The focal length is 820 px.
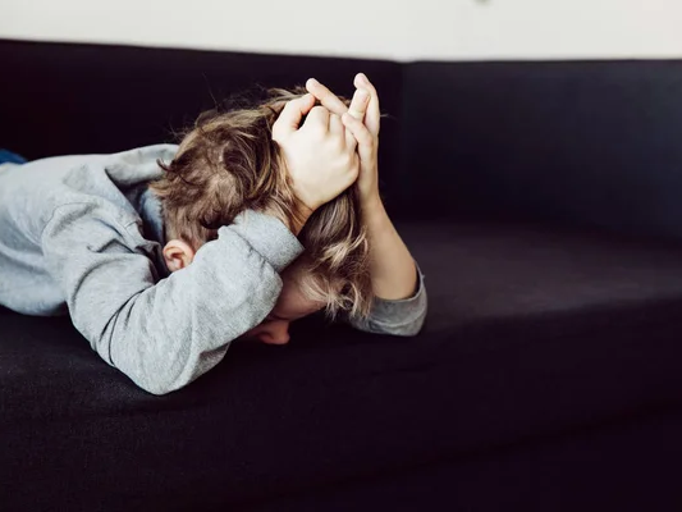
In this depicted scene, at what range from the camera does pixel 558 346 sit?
1021mm

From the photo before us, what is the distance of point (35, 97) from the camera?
4.48 feet

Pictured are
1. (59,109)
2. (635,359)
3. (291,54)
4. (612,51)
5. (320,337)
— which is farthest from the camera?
(612,51)

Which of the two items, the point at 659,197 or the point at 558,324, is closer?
the point at 558,324

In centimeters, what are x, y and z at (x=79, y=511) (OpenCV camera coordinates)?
(-24, 23, 75)

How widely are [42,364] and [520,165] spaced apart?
1.18 metres

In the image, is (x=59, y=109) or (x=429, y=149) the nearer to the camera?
(x=59, y=109)

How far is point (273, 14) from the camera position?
180 centimetres

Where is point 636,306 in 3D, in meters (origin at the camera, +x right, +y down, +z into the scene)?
(0.40, 0.07, 1.09)

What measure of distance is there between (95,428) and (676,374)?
784 millimetres

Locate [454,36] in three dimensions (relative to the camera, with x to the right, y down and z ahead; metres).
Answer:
(0.29, -0.56, 2.09)

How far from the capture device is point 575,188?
163cm

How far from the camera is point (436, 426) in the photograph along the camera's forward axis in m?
0.94

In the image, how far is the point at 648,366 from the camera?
110 centimetres

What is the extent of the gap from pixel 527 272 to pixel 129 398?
2.25 feet

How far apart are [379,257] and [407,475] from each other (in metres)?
0.27

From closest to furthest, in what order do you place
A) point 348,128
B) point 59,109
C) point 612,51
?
point 348,128 < point 59,109 < point 612,51

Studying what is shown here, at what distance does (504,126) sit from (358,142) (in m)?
1.00

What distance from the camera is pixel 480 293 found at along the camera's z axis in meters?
1.11

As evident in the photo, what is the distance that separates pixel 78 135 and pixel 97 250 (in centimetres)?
67

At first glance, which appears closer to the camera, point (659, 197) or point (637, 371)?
point (637, 371)

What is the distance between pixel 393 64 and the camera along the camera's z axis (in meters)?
1.81

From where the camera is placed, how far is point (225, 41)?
69.1 inches
